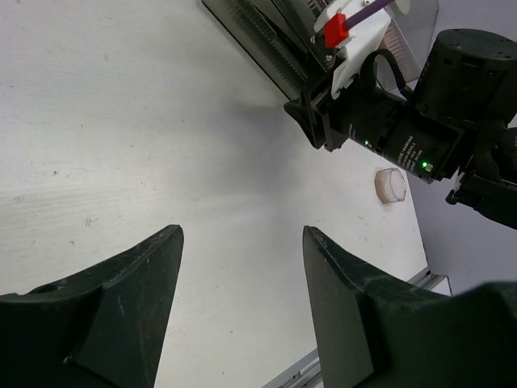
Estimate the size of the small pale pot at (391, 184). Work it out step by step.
Actual span: about 6.3 cm
Edge pixels: (387, 168), (393, 202)
Apparent span = sqrt((393 - 387)^2 + (202 - 168)^2) = 35 px
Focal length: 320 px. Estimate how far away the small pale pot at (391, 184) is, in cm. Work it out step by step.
Depth = focal length * actual span / apparent span = 320 * 6.3 / 35 = 57.6 cm
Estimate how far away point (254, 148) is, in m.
0.392
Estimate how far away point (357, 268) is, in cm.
9.1
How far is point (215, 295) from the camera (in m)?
0.320
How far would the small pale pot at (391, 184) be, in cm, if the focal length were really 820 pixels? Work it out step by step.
Depth = focal length * actual span / apparent span = 820 * 6.3 / 35 = 147.6 cm
